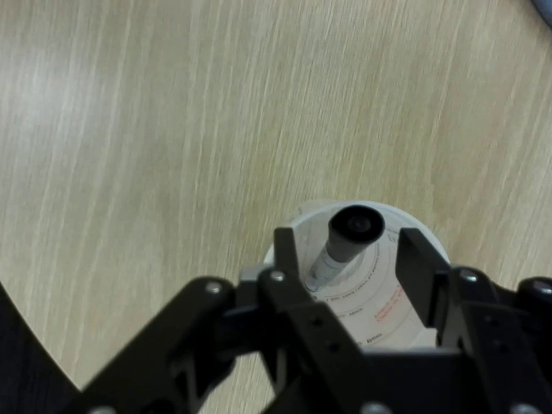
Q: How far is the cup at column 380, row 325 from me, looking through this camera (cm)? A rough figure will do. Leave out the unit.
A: 26
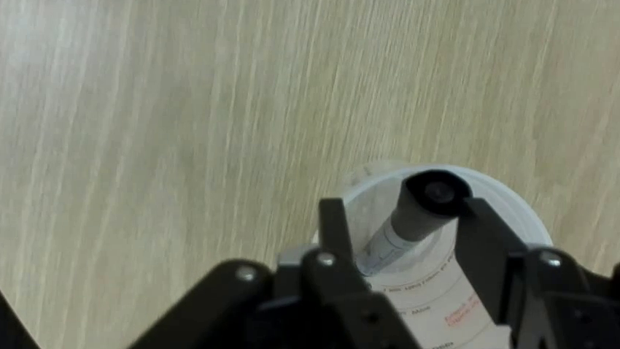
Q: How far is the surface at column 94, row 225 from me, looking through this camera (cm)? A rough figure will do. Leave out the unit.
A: 30
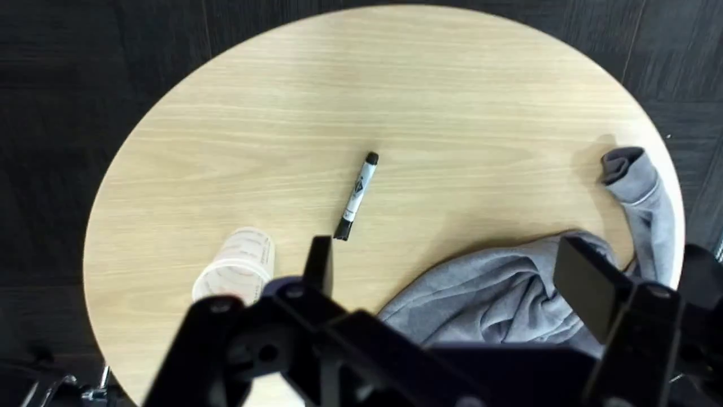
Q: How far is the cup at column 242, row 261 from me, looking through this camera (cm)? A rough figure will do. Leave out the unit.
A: 47
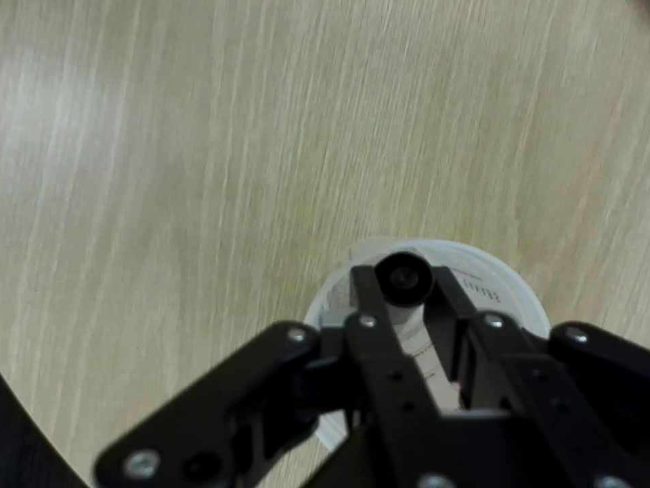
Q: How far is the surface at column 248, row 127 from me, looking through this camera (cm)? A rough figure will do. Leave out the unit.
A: 27
